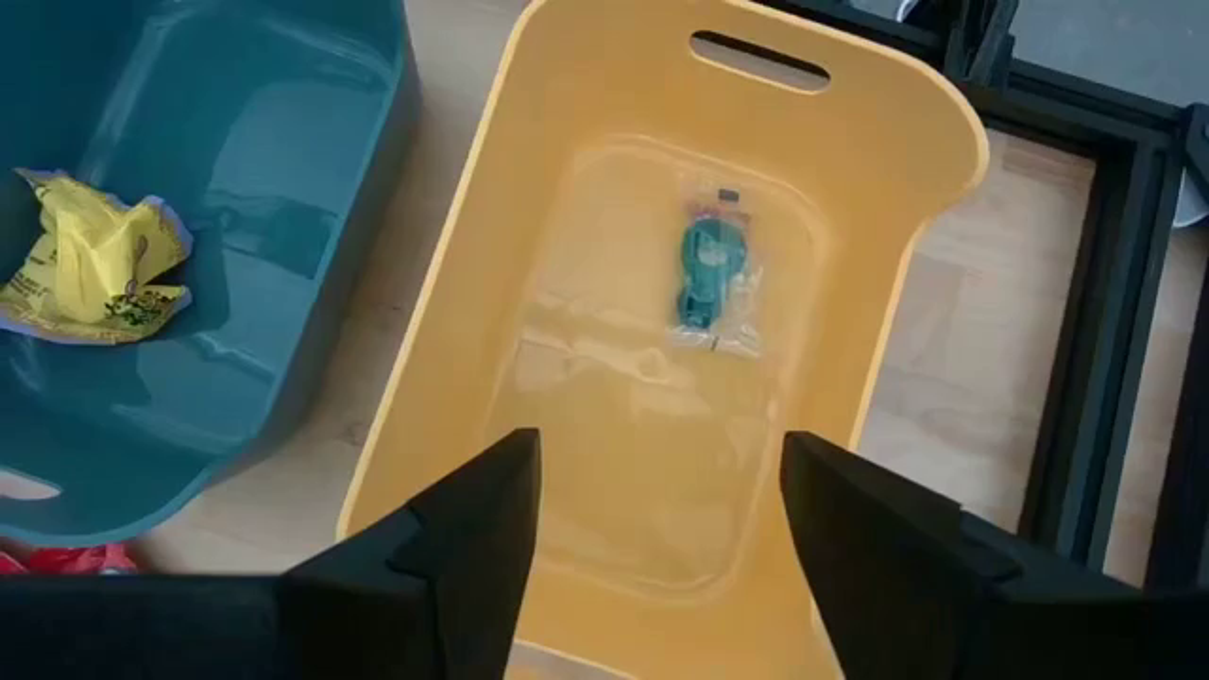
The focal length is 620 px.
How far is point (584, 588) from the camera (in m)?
0.23
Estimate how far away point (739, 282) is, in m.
0.24
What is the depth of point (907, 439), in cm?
24.7
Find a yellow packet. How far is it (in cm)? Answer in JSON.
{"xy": [85, 265], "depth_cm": 20.8}
